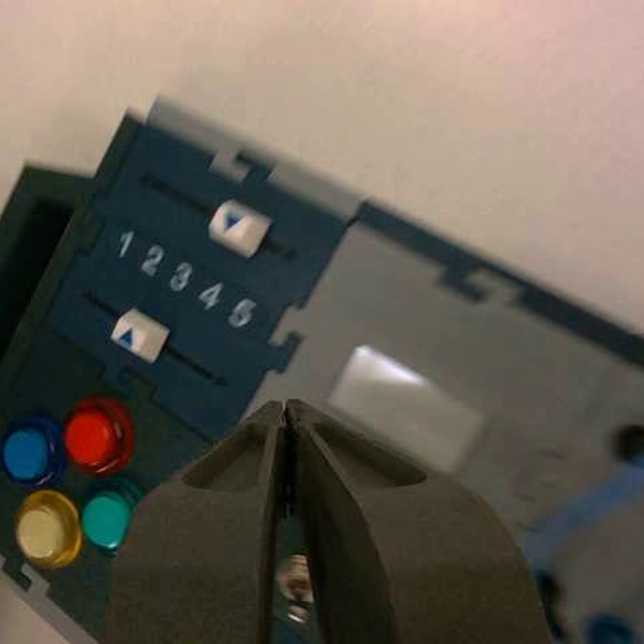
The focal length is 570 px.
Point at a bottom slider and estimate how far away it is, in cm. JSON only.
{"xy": [140, 334], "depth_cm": 21.9}
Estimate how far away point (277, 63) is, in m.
0.312
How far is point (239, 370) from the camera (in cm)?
22.1
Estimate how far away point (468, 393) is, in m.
0.195
